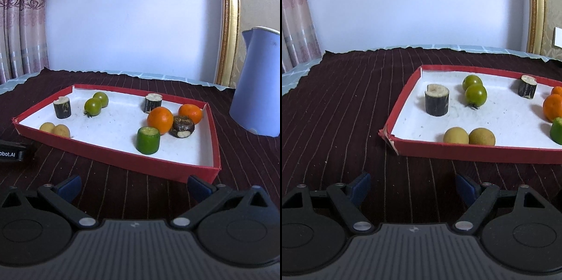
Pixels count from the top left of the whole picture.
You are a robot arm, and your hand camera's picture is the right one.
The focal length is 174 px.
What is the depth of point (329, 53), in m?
0.589
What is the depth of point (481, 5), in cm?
59.2
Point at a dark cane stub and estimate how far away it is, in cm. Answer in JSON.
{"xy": [437, 99], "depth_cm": 22.1}
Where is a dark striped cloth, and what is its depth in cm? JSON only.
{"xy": [334, 108], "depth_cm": 28.6}
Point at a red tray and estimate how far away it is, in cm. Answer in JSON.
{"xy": [496, 151], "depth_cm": 15.4}
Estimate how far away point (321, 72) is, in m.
0.450
